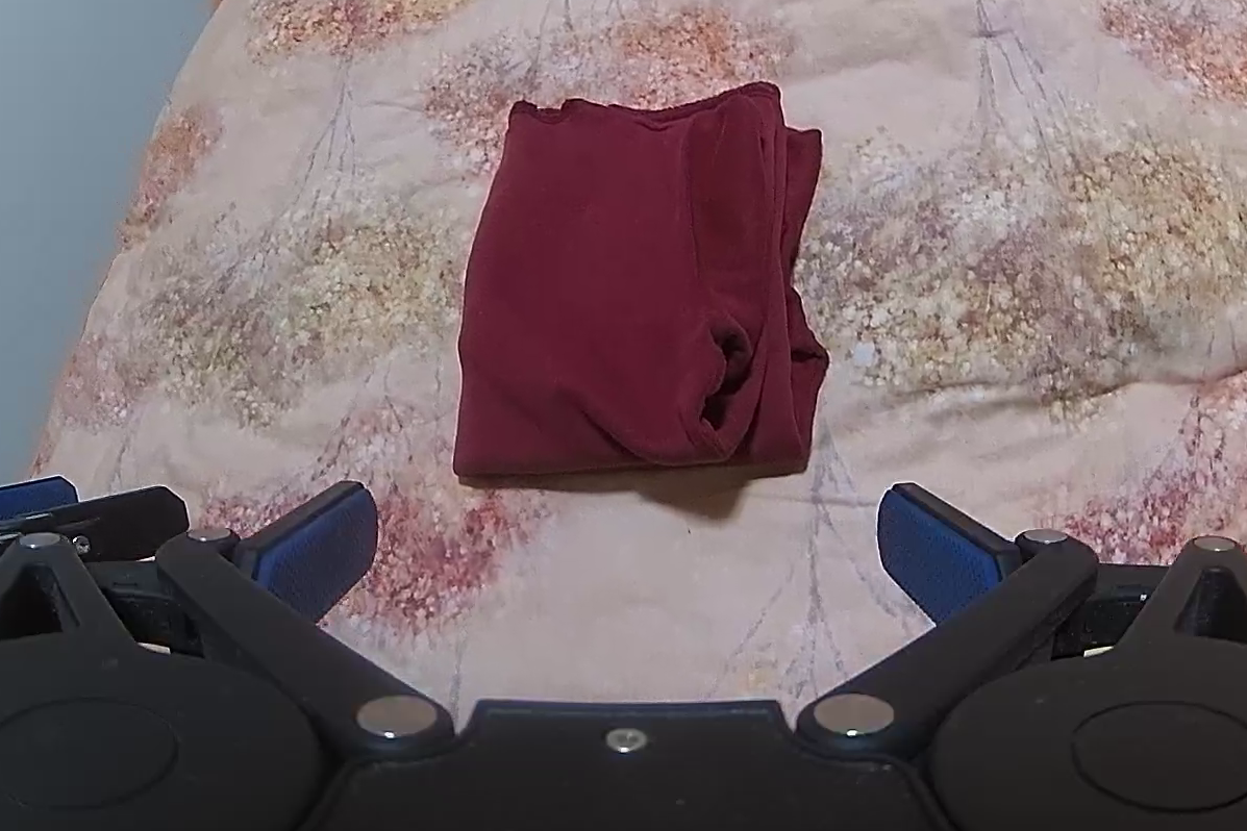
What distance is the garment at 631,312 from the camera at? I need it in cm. ~43.6 centimetres
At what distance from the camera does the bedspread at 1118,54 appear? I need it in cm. ~44.4 centimetres
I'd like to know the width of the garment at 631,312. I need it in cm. ~20.1 centimetres
